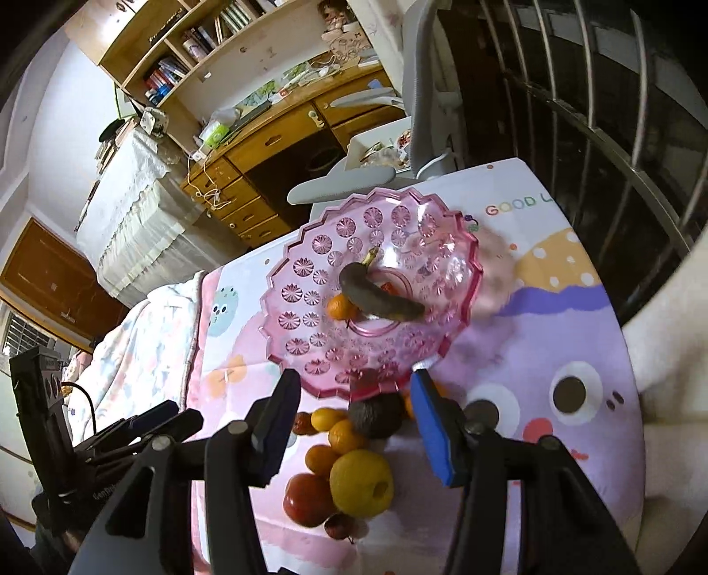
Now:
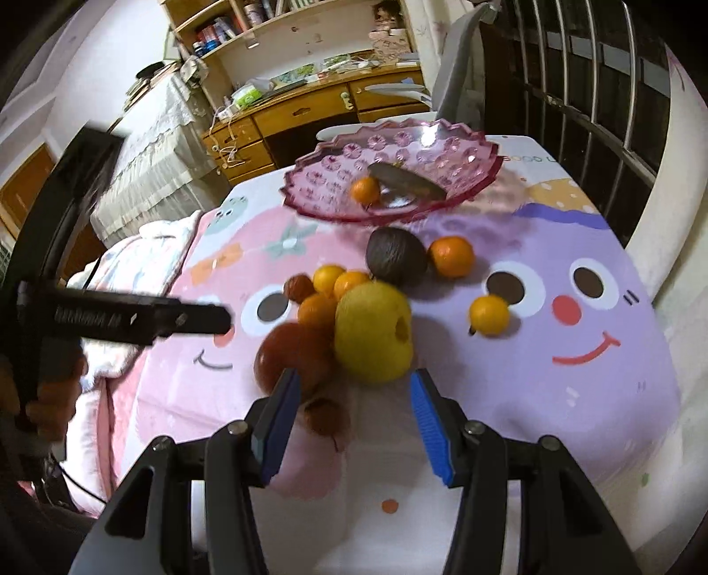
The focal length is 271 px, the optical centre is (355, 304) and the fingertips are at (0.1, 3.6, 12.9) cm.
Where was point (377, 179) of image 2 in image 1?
[349, 301]
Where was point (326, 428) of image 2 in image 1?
[342, 536]
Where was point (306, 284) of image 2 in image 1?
[308, 422]
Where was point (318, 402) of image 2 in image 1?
[334, 518]
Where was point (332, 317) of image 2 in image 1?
[330, 478]
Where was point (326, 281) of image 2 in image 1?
[322, 423]
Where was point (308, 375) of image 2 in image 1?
[325, 512]
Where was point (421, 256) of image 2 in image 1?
[394, 419]
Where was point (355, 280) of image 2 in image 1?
[344, 436]
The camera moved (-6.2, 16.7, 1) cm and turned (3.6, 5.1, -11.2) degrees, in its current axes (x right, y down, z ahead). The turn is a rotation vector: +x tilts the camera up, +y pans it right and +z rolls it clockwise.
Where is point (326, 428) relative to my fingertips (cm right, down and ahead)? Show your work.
Same point in image 1: (342, 536)
Lens distortion: too large to triangulate
Estimated depth ≈ 18.4 cm
Right of the camera ≈ -2.1 cm
Down from the camera ≈ 9.2 cm
Offset = (right, down, depth) − fingertips = (-2.1, 9.2, 18.4) − (0.1, 3.6, 12.9) = (-2.2, 5.6, 5.5) cm
Would the fingertips close on that exact spot? no
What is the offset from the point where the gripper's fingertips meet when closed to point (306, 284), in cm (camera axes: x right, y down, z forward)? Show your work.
Same point in image 1: (308, 422)
Lens distortion: too large to triangulate
Estimated depth ≈ 27.3 cm
Right of the camera = (x − centre x) × depth / focal length = (306 − 355) × 27.3 / 271 = -4.9 cm
Down from the camera = (y − centre y) × depth / focal length = (284 − 304) × 27.3 / 271 = -2.0 cm
Offset = (right, down, depth) − fingertips = (-4.9, -2.0, 27.3) − (0.1, 3.6, 12.9) = (-5.0, -5.6, 14.4) cm
Would the fingertips close on that exact spot? no
